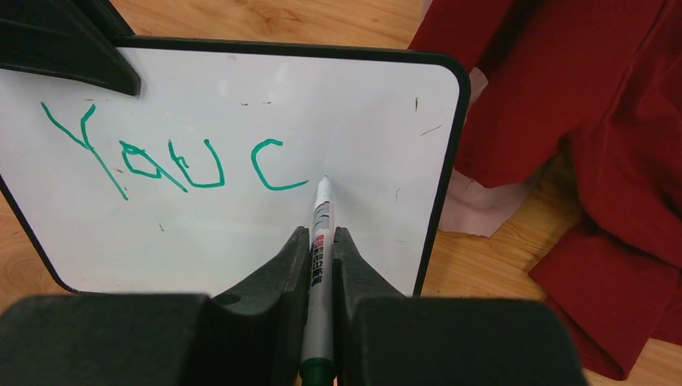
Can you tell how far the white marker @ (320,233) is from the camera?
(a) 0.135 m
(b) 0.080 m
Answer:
(a) 0.135 m
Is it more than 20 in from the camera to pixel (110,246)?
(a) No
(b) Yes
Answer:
(a) No
